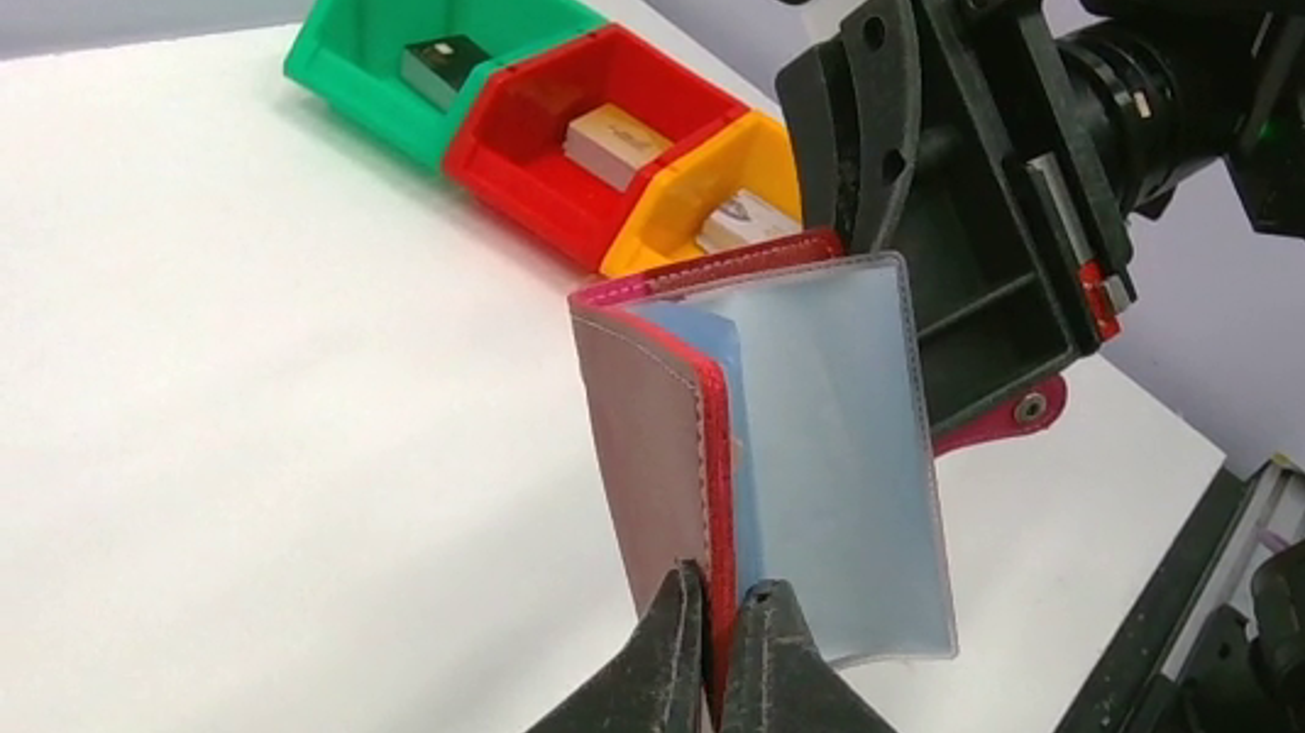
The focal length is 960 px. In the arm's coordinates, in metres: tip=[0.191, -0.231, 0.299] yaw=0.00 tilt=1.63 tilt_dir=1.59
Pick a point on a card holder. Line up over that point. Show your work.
Card holder: pixel (790, 492)
Going straight down, the gripper lands at: (747, 601)
Gap right in the image ~ 0.008 m
Gap up in the image ~ 0.026 m
Image right, in the arm's axes = (cos(yaw), sin(yaw)) = (cos(0.00), sin(0.00)) = (1.000, 0.000)
Image up, in the arm's axes = (-sin(yaw), cos(yaw)) = (0.000, 1.000)
Move = gap right * image right + gap up * image up = 0.008 * (1.000, 0.000) + 0.026 * (0.000, 1.000) = (0.008, 0.026) m
Goal = tip + move = (0.191, -0.231) + (0.008, 0.026) = (0.199, -0.205) m
Distance to move = sqrt(0.008**2 + 0.026**2) = 0.027 m
Lined up already (within 0.02 m)? 0.027 >= 0.02, so no
